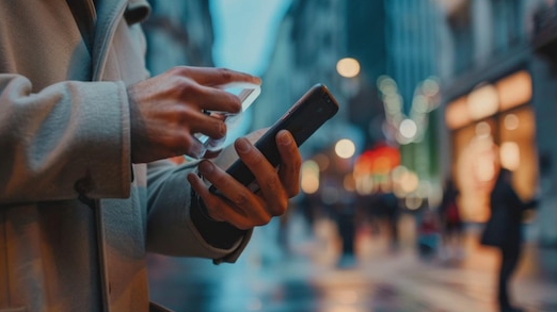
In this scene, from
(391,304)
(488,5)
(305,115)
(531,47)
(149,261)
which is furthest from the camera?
(488,5)

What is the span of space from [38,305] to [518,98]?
862 inches

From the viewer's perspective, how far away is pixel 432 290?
10.4 m

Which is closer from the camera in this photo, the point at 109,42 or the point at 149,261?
the point at 109,42

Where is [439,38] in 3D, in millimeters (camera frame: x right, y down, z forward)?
(8316, -6077, 31329)

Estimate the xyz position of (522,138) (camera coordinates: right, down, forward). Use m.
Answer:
(8.83, -0.62, 21.93)

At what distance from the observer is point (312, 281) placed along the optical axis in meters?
11.8

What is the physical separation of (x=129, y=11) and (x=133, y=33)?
0.09m

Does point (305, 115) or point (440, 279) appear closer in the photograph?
point (305, 115)

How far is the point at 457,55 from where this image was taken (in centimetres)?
2831

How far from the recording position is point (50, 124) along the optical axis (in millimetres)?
1013

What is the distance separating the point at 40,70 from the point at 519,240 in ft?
29.0

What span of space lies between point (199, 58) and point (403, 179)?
2953 centimetres

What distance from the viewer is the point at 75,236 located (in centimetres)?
121

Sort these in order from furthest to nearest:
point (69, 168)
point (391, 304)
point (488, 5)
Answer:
point (488, 5)
point (391, 304)
point (69, 168)

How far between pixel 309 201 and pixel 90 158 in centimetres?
2612

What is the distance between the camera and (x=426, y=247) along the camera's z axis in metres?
15.5

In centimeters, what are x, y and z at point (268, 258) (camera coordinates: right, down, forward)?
(-27, 273, 1631)

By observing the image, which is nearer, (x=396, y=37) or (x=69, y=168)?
(x=69, y=168)

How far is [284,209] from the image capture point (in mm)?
1334

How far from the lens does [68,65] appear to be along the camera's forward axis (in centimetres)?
125

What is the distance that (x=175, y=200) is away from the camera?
152 cm

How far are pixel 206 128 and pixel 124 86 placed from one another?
0.16m
